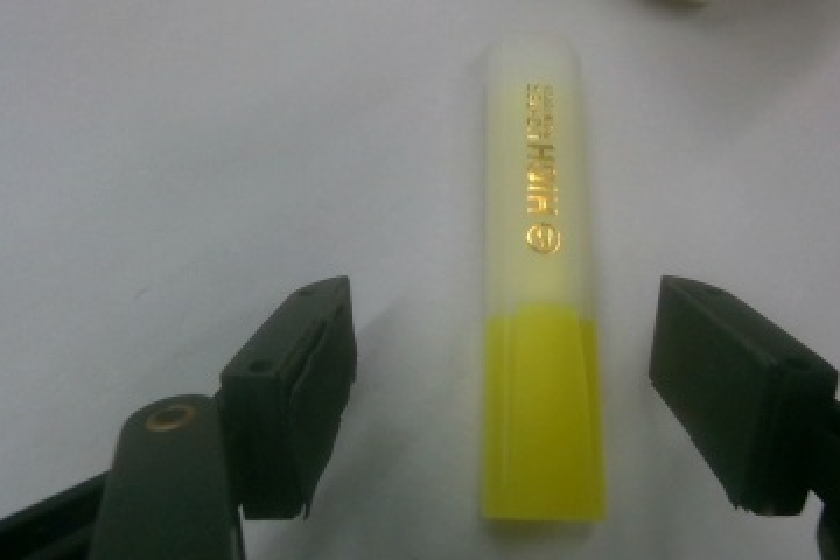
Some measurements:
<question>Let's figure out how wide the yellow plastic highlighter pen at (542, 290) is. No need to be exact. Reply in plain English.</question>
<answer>The yellow plastic highlighter pen at (542, 290) has a width of 25 millimetres.</answer>
